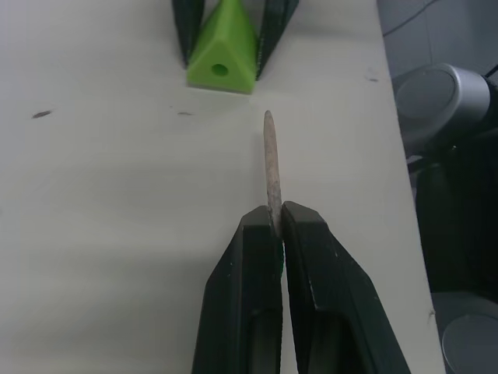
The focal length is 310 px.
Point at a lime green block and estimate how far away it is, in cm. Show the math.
Position in the image: (222, 62)
Opposite edges: (197, 40), (256, 48)
Size in pixels = √((256 − 197)² + (48 − 40)²) = 60 px
Actual size ≈ 2.7 cm
Distance = focal length × actual size / size in pixels = 310 × 2.7 / 60 = 13.9 cm
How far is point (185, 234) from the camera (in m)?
0.119
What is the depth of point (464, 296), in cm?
26.1
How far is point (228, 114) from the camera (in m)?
0.146
